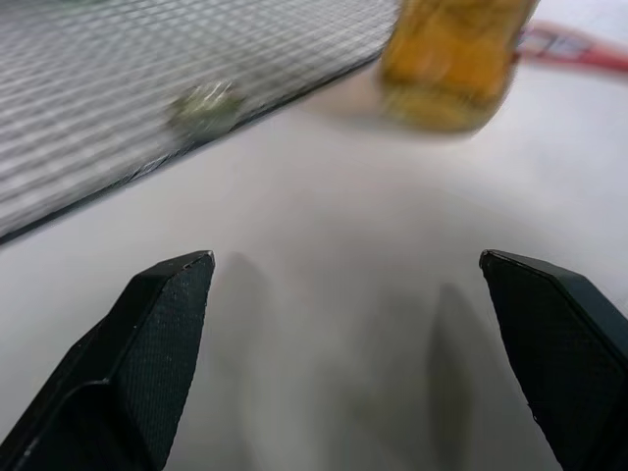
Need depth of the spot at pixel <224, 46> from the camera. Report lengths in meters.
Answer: 0.217 m
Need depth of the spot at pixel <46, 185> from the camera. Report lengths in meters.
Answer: 0.136 m
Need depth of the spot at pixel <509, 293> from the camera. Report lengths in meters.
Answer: 0.087 m
